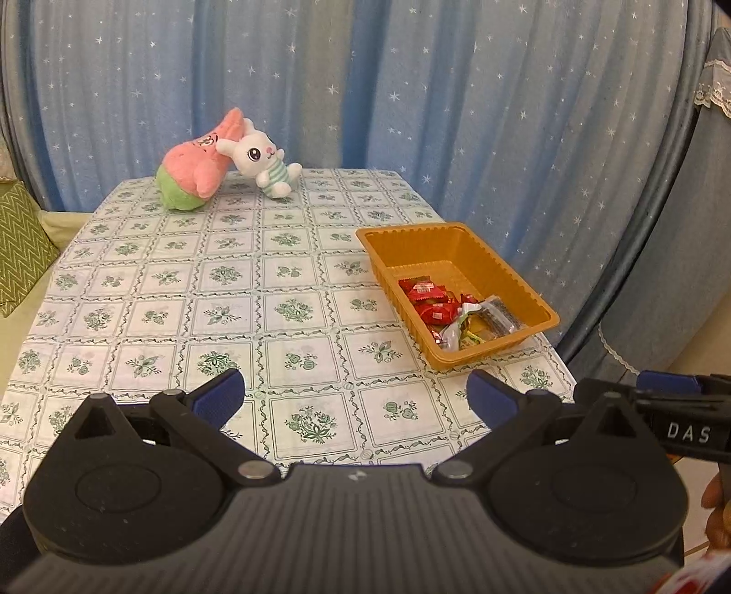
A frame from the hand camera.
Depth to the tray @ 544,320, please. Use mm.
433 mm
how far away is the spot at pixel 270,89 from the tray @ 544,320
Use mm.
898 mm
What is the depth value of the spot at pixel 285,317, in mm?
459 mm
Give the depth of the spot at pixel 357,162 relative to the camera. Use mm.
992 mm
distance the spot at pixel 336,25 and the spot at pixel 357,162
Use mm.
430 mm
How far away from the viewer does the spot at pixel 270,89 sit, in mm?
837 mm
